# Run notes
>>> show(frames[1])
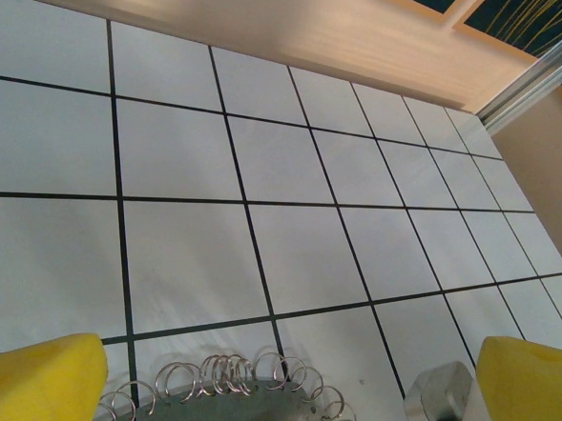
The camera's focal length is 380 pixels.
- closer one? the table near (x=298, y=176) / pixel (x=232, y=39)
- the table near (x=298, y=176)
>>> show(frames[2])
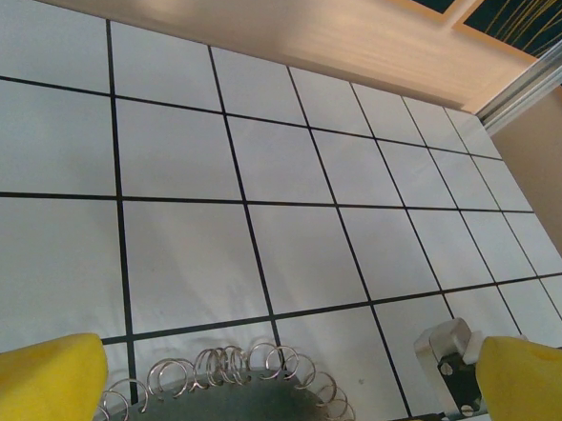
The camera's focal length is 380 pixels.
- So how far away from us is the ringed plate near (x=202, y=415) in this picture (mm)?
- 224 millimetres
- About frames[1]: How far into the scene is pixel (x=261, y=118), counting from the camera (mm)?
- 389 millimetres
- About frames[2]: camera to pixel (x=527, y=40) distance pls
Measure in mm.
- 574 millimetres
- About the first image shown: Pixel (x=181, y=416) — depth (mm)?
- 219 millimetres
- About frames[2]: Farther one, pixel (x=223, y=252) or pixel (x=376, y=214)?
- pixel (x=376, y=214)
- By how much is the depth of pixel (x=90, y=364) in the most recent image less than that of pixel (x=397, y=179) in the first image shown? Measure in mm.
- 359 millimetres
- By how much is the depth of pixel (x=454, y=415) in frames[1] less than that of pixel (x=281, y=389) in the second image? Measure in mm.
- 104 millimetres
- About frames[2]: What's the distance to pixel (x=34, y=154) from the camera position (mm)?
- 261 millimetres
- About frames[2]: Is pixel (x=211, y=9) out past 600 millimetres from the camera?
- no
